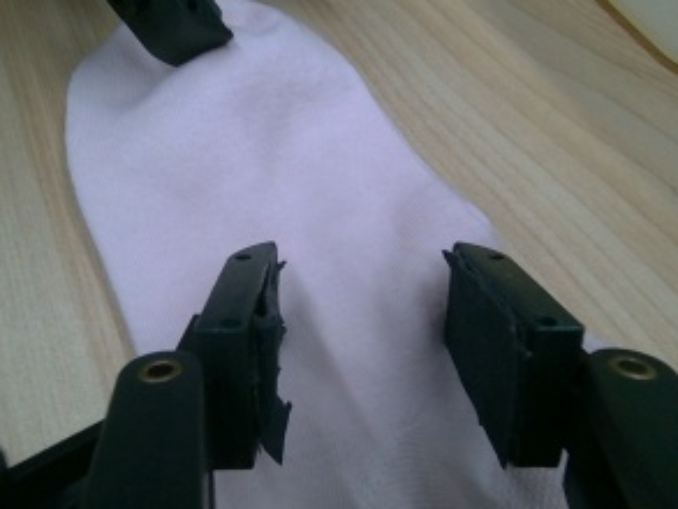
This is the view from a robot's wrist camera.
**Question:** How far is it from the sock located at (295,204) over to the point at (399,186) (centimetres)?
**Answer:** 2.3

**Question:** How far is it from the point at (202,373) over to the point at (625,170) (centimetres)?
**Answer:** 13.0

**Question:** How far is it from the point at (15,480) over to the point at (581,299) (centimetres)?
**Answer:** 11.6

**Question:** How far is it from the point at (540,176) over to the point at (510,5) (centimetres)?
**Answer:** 7.4

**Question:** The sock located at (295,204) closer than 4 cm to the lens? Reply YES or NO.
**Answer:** NO

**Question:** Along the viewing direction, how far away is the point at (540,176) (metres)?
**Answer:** 0.138

